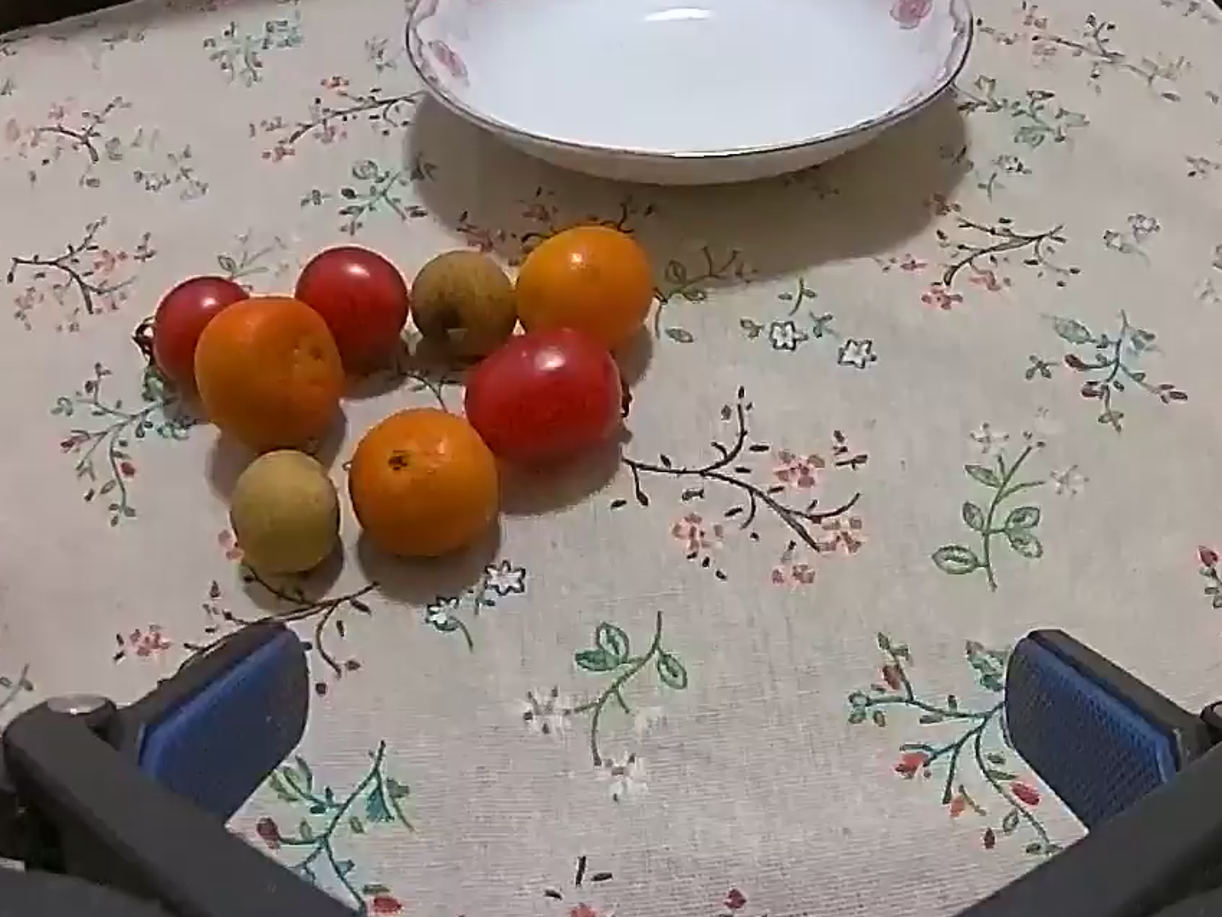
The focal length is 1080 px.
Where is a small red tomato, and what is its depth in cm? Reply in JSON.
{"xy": [546, 398], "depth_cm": 23.5}
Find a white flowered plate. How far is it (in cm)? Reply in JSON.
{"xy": [690, 35], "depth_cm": 37.3}
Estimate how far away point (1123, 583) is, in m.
0.219
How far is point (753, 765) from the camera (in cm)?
19.6
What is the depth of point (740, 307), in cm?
28.3
